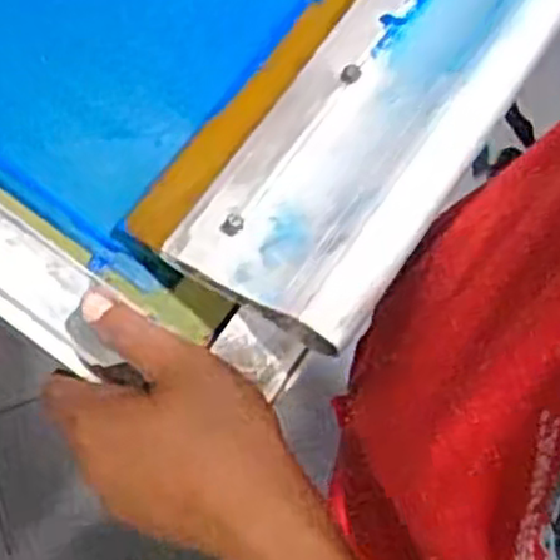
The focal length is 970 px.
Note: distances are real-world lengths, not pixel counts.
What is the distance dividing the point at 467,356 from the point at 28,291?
193mm

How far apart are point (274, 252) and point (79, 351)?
0.317 feet

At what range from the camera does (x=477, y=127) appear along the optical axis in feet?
1.47

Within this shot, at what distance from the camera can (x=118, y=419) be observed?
1.291ft

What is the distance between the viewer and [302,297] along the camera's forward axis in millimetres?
412

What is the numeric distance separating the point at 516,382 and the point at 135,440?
0.15 metres

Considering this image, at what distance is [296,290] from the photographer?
418 mm

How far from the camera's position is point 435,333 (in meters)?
0.41

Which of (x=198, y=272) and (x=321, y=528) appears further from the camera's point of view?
(x=198, y=272)

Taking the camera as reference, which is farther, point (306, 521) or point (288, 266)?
point (288, 266)

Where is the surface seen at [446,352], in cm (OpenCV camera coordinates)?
(6.8, 2.9, 39.8)

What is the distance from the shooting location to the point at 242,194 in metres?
0.45

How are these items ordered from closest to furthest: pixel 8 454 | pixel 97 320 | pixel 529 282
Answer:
pixel 529 282 < pixel 97 320 < pixel 8 454

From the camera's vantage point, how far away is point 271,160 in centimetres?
45.5

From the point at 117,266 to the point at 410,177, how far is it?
5.65 inches

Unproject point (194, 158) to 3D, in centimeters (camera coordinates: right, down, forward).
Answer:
(-4.1, -5.9, 46.6)

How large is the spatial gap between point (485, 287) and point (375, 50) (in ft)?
0.50

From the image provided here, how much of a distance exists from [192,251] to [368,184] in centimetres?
8.5

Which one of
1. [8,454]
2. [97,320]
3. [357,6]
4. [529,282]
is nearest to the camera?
[529,282]

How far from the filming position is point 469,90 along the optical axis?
1.477ft

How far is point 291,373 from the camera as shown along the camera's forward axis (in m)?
0.44

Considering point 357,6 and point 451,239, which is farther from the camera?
point 357,6

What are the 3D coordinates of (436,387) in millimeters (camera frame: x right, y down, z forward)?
(63, 43, 395)
